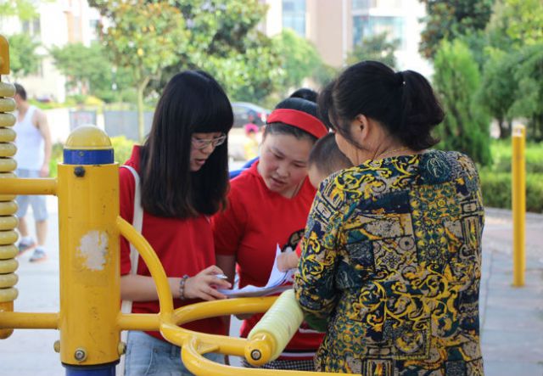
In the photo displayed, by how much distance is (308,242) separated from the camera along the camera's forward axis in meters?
1.74

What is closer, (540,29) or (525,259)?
(525,259)

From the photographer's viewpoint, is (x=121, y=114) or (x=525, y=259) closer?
(x=525, y=259)

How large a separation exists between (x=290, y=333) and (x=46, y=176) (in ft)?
23.0

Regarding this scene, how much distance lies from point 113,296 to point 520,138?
522 cm

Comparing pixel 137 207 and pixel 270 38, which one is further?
pixel 270 38

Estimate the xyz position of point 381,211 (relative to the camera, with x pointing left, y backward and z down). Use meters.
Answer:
(-0.22, -1.70, 0.05)

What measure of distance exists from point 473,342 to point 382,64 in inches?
25.5

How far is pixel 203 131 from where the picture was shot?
2.27 metres

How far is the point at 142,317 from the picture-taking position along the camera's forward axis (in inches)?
70.2

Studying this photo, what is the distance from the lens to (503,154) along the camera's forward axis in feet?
45.0

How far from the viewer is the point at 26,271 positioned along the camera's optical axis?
7090mm

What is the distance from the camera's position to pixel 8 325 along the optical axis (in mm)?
1803

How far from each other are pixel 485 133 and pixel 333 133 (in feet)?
33.4

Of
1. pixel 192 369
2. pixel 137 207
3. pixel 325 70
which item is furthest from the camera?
pixel 325 70

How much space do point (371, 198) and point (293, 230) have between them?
2.91 ft

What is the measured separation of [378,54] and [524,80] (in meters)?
32.6

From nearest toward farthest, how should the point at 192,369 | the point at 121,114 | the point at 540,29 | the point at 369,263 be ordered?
the point at 192,369 → the point at 369,263 → the point at 540,29 → the point at 121,114

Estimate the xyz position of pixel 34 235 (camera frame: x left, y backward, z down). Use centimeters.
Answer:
(262, -916, 53)

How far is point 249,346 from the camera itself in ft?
4.69

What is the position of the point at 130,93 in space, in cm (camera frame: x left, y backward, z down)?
(566, -3322, -378)

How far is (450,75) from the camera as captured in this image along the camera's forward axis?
12438mm

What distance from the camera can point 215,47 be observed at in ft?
53.0
